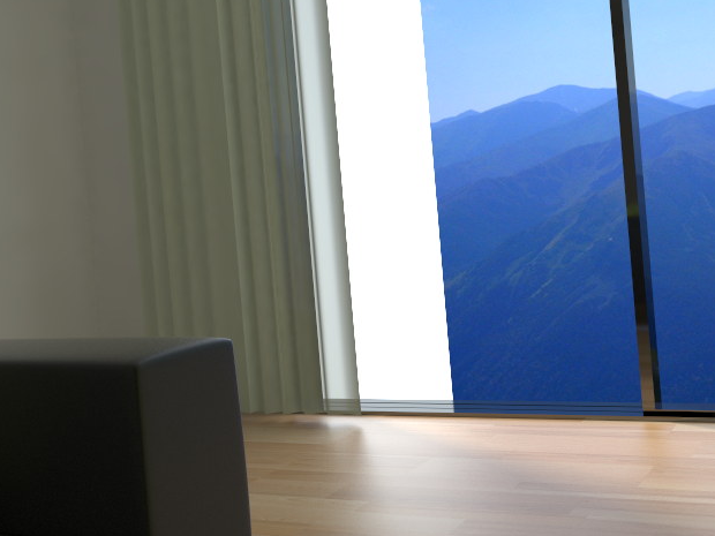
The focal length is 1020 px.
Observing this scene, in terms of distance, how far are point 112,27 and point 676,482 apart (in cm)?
304

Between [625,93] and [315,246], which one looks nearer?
[625,93]

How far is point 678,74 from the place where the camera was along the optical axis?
9.19m

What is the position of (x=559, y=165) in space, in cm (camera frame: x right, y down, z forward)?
(191, -97, 957)

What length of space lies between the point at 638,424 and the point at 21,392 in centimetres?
237

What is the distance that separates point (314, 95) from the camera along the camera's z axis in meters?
3.85

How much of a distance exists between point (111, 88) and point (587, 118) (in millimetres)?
5981

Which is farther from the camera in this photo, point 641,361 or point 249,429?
point 249,429

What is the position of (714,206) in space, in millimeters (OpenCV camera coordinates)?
(3253, -555, 9183)

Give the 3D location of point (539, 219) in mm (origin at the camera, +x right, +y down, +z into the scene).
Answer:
(1723, -460, 9633)

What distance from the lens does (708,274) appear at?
926cm

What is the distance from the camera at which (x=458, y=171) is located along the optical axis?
31.5 feet

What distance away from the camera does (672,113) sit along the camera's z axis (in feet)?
30.3

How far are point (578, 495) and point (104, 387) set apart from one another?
1.60m

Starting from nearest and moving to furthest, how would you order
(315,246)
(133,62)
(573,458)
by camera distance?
1. (573,458)
2. (315,246)
3. (133,62)

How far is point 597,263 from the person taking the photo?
377 inches

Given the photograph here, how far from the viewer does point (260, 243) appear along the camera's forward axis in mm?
4036

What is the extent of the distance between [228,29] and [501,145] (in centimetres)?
587

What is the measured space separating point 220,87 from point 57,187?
36.7 inches

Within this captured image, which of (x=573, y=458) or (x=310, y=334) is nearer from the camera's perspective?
(x=573, y=458)

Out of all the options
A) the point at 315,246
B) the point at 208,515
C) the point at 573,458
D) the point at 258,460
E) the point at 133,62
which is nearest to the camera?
the point at 208,515

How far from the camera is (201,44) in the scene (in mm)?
4071

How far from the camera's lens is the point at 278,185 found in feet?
13.1
